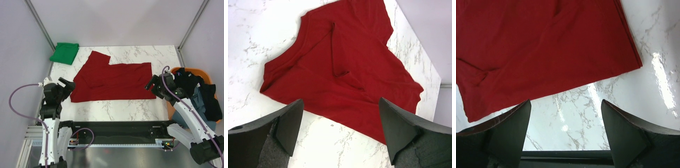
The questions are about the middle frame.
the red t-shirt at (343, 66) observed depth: 39 centimeters
